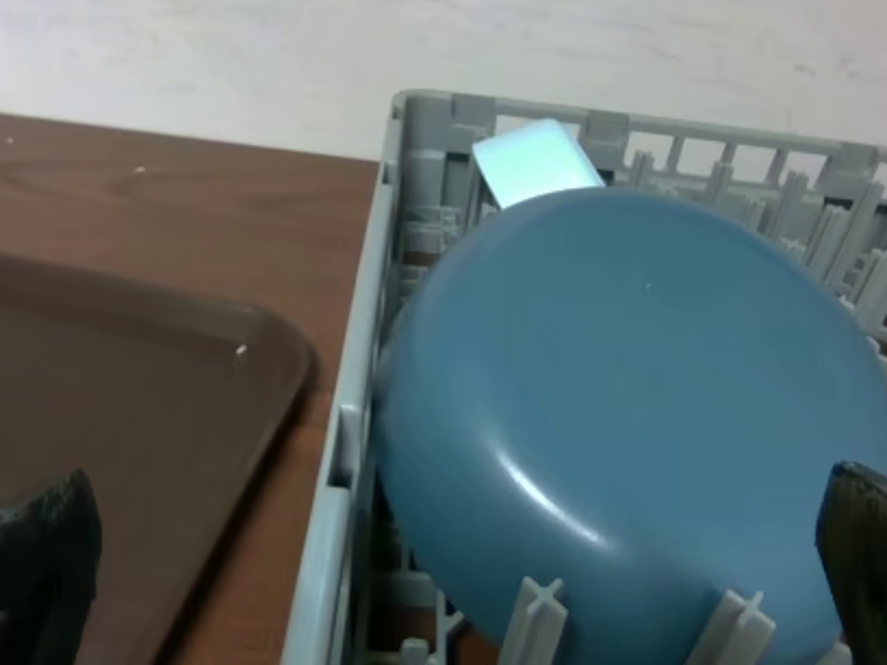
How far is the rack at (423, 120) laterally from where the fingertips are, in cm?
2.9 cm to the left
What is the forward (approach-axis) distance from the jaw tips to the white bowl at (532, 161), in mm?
260 mm
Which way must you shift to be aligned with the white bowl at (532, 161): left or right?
right
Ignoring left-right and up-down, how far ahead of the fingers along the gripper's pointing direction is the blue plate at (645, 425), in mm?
99 mm
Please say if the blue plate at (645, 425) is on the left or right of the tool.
right
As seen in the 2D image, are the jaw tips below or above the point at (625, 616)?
above
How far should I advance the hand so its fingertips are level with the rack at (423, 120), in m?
0.411 m
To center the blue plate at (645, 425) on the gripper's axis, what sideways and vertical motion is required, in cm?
5.4 cm to the right / 5.7 cm down
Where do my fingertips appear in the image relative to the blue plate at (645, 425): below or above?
below
